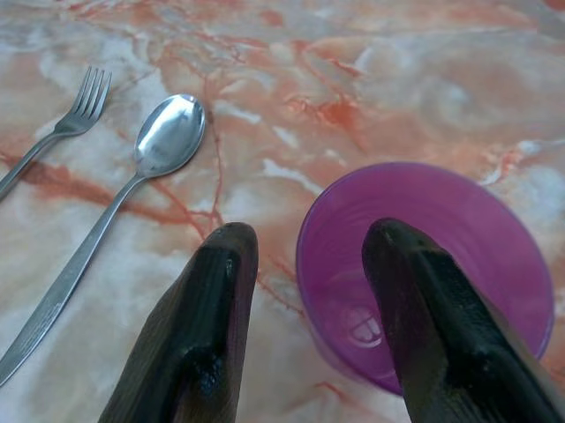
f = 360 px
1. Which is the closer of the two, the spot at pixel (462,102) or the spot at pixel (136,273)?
spot at pixel (136,273)
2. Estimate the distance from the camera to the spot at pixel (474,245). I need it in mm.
132
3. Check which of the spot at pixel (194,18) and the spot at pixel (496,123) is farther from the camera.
spot at pixel (194,18)
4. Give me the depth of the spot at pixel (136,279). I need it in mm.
186
